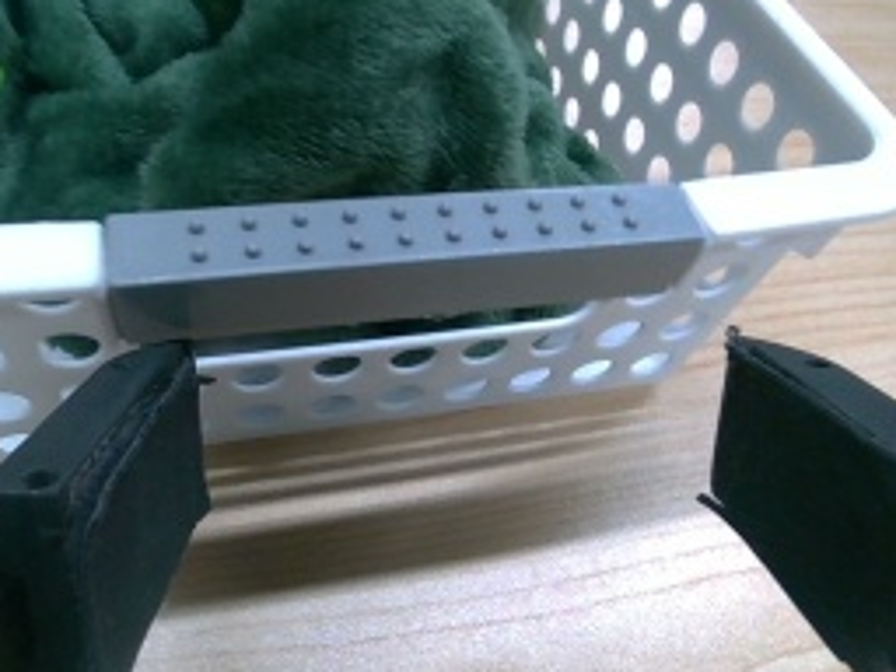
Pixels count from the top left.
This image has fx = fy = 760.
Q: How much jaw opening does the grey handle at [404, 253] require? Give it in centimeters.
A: 1.6 cm
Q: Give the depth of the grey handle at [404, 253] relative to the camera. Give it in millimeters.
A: 98 mm
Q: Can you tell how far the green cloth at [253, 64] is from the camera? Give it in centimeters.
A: 11.0 cm
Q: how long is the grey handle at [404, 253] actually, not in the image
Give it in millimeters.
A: 81 mm
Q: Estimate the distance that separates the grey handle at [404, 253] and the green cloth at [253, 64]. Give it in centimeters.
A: 3.8 cm
